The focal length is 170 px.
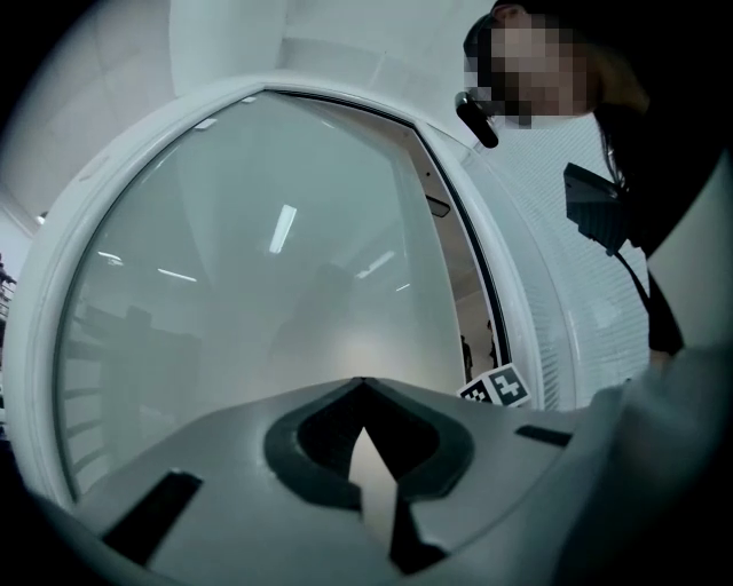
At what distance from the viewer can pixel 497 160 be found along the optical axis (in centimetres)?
71.6

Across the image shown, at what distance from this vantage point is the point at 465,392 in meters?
0.244
